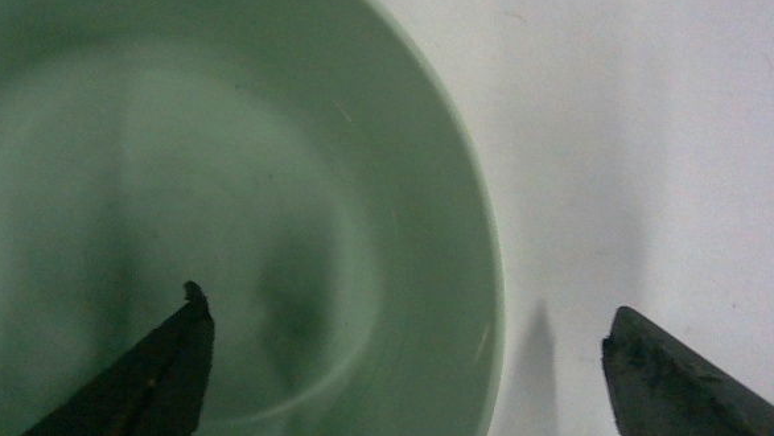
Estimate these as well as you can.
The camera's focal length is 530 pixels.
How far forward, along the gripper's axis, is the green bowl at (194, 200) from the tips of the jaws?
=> Approx. 2.0 centimeters
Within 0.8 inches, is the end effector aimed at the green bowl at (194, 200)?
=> No
